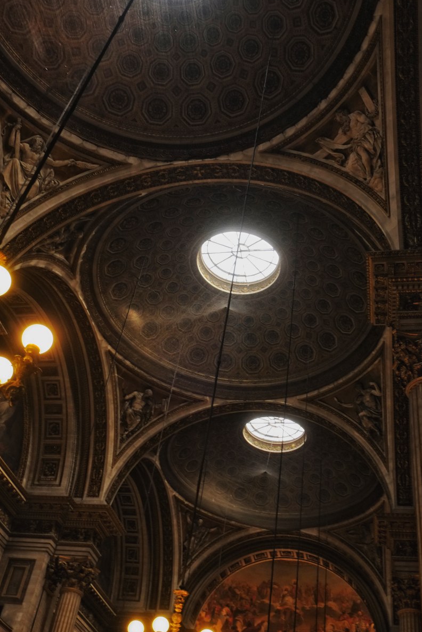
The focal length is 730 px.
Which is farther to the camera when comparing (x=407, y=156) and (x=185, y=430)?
(x=185, y=430)

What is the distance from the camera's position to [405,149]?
10.3 meters

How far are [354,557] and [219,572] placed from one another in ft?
13.7

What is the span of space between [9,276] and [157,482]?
15064mm

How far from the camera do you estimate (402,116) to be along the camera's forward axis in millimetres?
10193

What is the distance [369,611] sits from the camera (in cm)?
2010

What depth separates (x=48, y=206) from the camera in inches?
502

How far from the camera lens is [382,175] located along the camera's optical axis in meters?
11.0

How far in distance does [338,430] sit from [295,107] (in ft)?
26.1

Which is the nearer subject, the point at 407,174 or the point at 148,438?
the point at 407,174

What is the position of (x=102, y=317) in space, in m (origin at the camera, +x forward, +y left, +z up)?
(16.16, 2.40, -0.03)

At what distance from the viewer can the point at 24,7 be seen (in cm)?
1187

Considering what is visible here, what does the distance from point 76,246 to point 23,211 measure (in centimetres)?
215

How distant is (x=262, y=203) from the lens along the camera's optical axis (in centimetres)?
1422

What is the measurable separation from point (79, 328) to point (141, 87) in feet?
18.0

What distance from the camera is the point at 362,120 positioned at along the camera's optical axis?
1134cm

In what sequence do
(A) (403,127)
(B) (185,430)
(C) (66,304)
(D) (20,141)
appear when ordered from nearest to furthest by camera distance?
(A) (403,127)
(D) (20,141)
(C) (66,304)
(B) (185,430)

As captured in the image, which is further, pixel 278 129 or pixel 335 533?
pixel 335 533

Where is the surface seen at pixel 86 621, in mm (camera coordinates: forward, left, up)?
(17862, 3063, -7537)

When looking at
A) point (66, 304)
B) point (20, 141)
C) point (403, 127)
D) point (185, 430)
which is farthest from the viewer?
point (185, 430)

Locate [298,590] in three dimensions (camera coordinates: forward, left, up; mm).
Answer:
(23120, -2798, -8767)

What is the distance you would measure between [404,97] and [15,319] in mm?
9030

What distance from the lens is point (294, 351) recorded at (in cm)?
1734
